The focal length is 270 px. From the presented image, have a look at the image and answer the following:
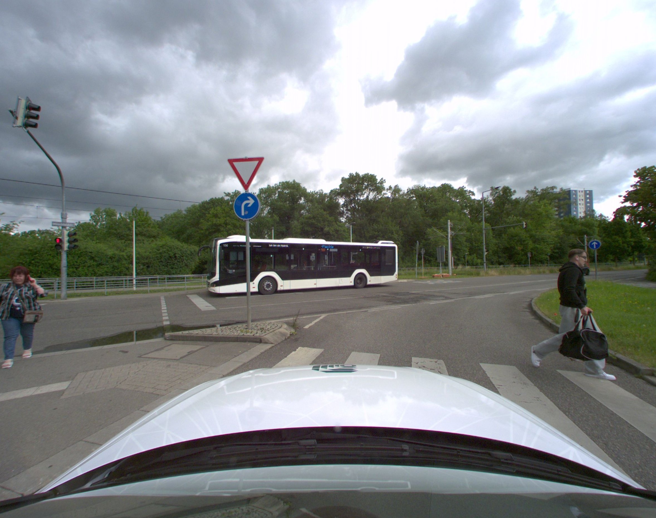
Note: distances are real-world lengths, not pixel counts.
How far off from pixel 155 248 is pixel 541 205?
83.4m

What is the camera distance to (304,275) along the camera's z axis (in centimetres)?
1518

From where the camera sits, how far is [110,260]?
2757 centimetres

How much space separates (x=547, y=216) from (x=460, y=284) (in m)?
64.4

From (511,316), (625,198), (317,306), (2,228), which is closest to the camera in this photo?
(511,316)

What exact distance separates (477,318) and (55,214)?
17529 mm

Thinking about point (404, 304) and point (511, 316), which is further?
point (404, 304)

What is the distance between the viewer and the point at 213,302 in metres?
11.5

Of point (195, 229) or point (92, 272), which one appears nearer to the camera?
point (92, 272)

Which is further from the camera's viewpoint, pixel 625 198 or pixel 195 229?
pixel 195 229

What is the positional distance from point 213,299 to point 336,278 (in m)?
6.94

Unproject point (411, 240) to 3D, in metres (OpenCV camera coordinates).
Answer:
(23.42, -4.95, 75.01)

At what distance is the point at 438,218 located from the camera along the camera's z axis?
2795 inches

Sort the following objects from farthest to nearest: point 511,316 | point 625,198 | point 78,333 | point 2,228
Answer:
1. point 625,198
2. point 2,228
3. point 511,316
4. point 78,333

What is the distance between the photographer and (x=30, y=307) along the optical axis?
14.7 ft

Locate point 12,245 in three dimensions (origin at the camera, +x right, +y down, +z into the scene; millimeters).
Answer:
(-31361, -1285, 27392)

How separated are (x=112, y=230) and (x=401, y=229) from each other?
187ft

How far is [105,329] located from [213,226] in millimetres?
54797

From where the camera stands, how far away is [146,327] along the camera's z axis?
6.98 metres

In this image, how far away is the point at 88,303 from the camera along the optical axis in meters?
11.7

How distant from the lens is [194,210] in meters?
67.9

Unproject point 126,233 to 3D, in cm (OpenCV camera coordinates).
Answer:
(-3365, -414, 4576)

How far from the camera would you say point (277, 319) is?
24.4 feet
